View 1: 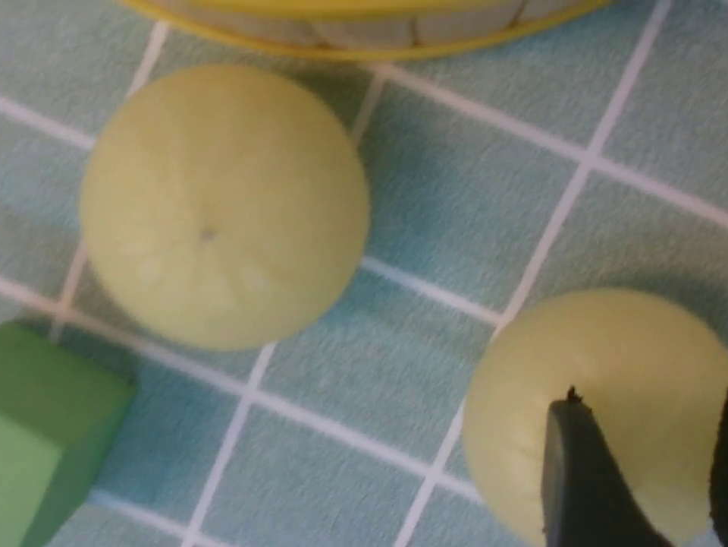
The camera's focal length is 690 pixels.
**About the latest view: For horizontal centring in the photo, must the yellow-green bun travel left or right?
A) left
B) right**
B

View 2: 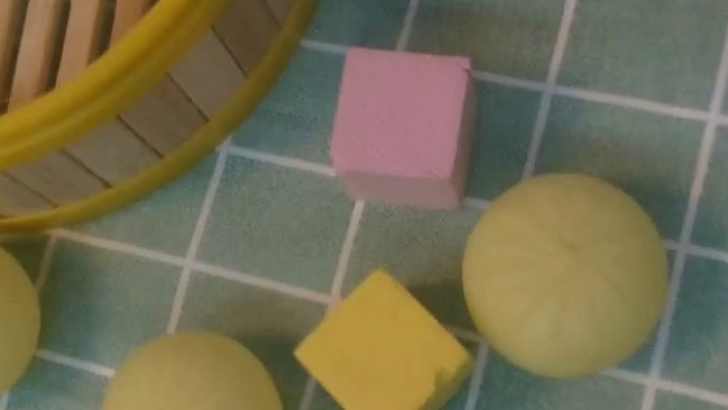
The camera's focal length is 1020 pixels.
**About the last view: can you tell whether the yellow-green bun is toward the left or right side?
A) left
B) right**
B

